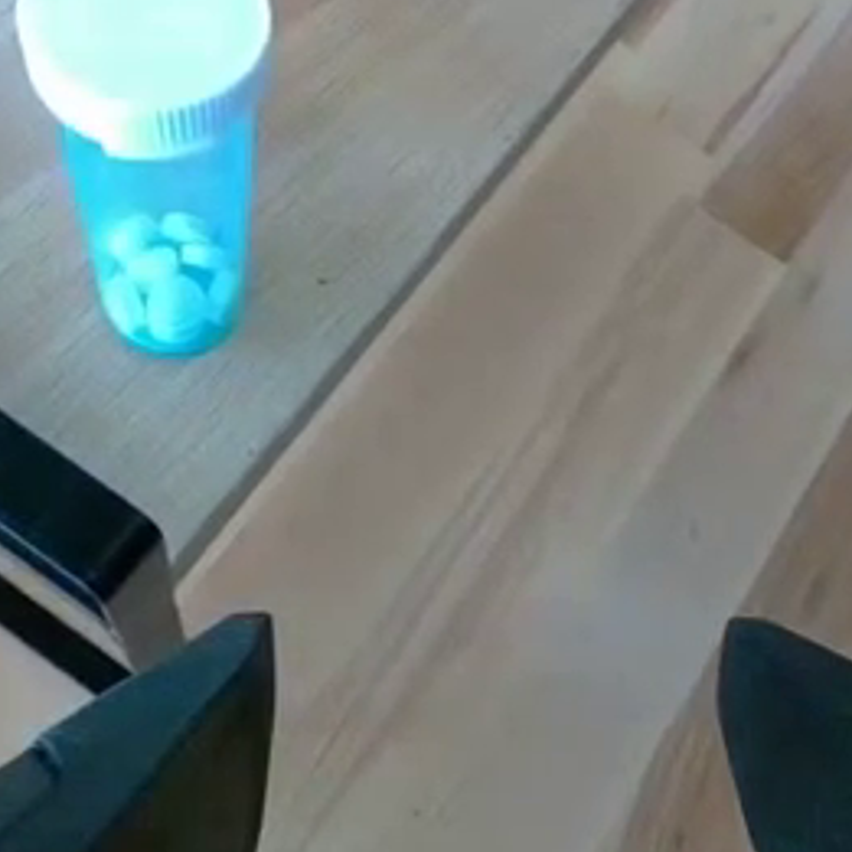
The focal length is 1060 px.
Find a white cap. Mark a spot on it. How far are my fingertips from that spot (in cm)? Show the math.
Where the fingertips would meet: at (519, 671), depth ≈ 11.0 cm
White cap: at (142, 1), depth ≈ 11.0 cm
Ahead = object depth − fingertip depth = 11.0 − 11.0 = 0.0 cm
Right of the fingertips ≈ -3.9 cm
Down from the fingertips ≈ -7.0 cm
Distance = √(ahead² + right² + down²) = √(0.0² + (-3.9)² + (-7.0)²) = 8.0 cm
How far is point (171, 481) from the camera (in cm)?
15.7
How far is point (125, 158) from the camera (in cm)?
11.4
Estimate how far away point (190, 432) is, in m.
0.160
